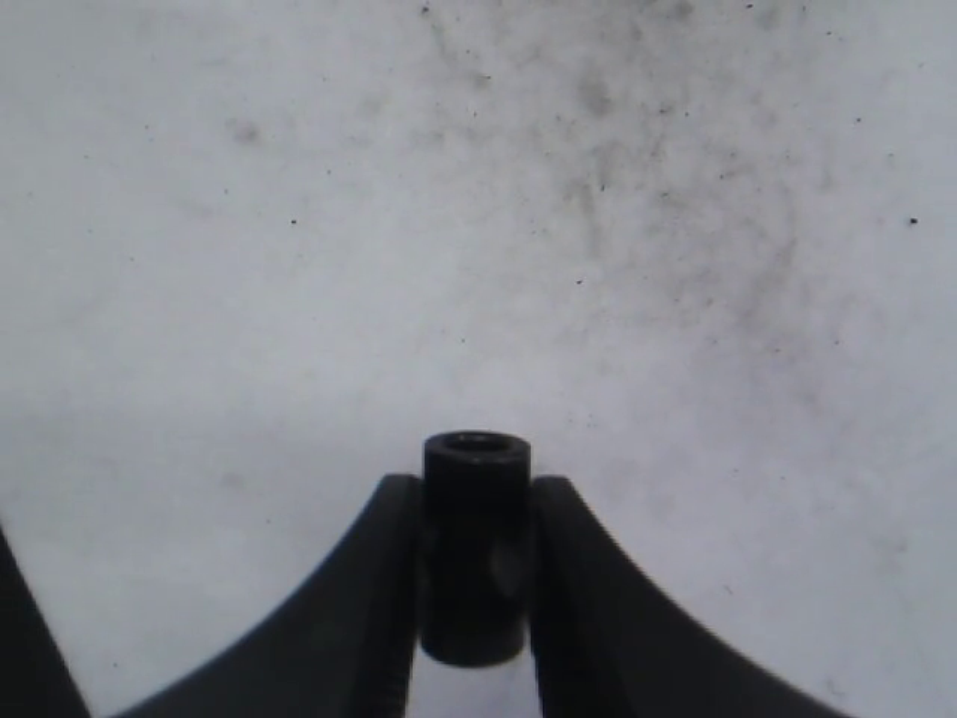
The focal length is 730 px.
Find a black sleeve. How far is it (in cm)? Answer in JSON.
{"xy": [476, 545], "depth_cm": 10.6}
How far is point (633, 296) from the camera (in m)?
0.291
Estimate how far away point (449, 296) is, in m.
0.274
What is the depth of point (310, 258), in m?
0.263
